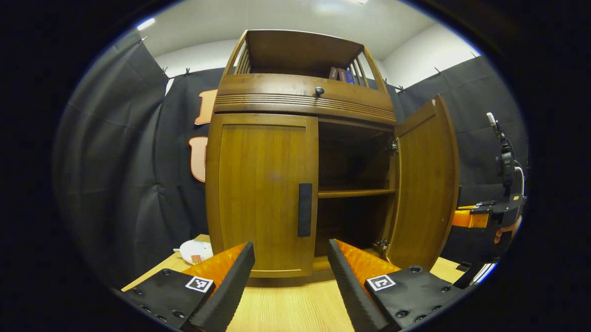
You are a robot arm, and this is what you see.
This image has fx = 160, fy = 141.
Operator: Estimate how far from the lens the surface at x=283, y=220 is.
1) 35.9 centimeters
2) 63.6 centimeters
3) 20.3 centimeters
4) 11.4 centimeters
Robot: 1)
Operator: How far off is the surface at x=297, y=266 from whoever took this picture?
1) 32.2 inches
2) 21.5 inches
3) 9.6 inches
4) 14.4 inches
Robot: 4)
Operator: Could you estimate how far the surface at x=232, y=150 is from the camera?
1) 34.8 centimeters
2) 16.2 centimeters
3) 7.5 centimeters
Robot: 1)
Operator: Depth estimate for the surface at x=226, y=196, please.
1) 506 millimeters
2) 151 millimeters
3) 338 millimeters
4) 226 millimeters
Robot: 3)
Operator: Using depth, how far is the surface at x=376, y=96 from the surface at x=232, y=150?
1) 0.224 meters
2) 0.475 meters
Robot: 2)
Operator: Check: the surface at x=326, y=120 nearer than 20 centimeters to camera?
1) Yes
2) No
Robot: 2)
